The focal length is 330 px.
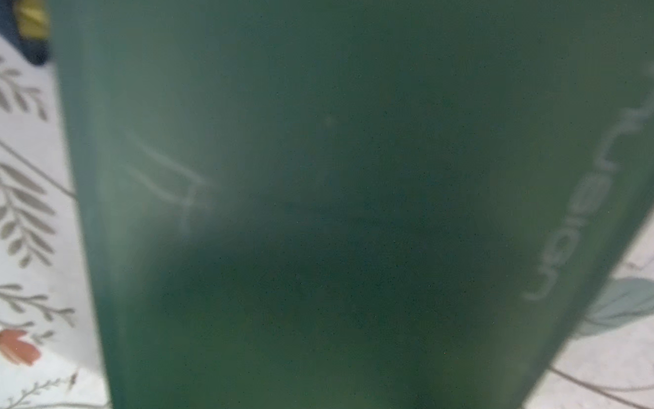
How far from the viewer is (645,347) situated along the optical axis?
86 millimetres

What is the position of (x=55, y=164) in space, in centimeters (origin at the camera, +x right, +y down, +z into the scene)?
(-5.3, -0.7, 6.1)

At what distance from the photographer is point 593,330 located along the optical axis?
0.084 m

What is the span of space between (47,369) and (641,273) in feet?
0.482

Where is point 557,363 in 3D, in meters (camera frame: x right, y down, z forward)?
(0.058, 0.038, 0.088)

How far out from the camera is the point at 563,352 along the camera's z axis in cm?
8.6

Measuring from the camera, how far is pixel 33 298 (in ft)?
0.236

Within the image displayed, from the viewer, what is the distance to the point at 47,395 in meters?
0.085

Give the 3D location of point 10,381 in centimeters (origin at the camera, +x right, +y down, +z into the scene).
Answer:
(-8.9, 4.7, 8.2)

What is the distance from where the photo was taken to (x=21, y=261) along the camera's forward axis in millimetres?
68

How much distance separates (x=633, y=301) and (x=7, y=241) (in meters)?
0.141

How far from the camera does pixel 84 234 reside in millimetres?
65

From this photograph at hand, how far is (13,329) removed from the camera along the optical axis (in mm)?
75

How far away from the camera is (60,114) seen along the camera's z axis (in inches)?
2.23

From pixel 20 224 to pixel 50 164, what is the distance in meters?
0.017
